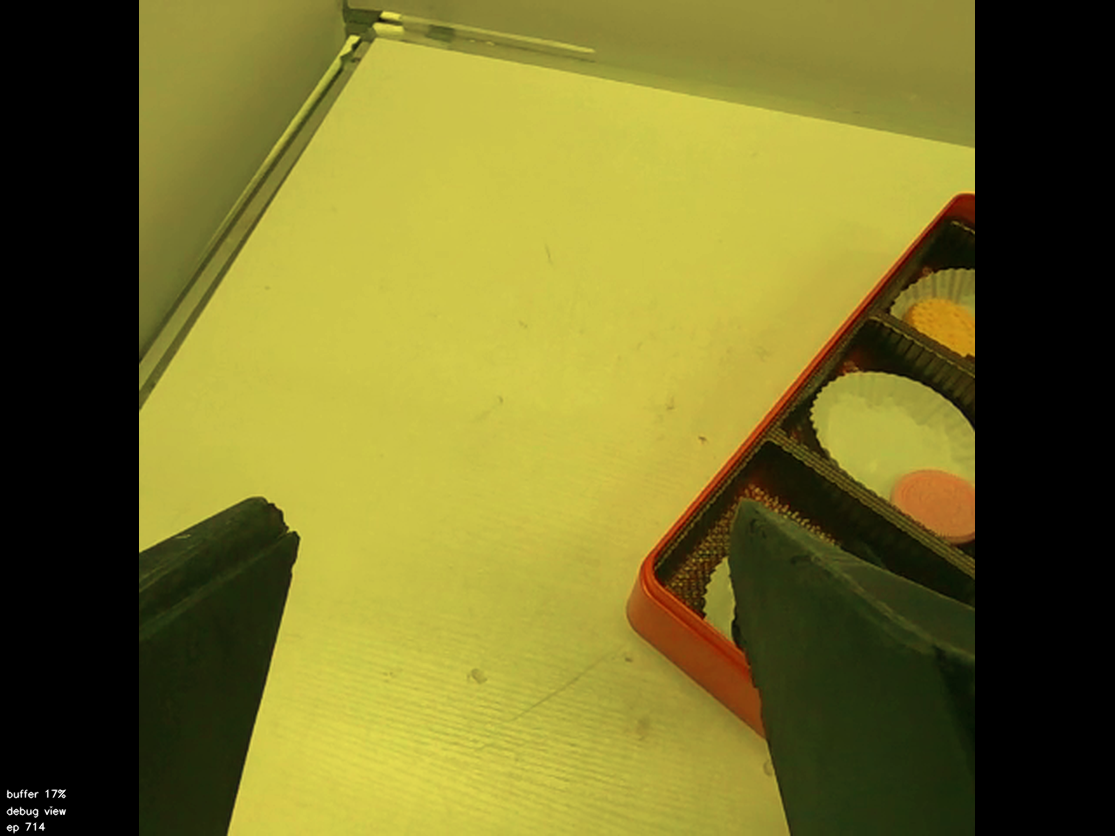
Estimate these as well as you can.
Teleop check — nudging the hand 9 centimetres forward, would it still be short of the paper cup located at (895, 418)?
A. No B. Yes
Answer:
B. Yes
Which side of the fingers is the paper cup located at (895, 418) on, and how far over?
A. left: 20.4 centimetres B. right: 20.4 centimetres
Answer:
B. right: 20.4 centimetres
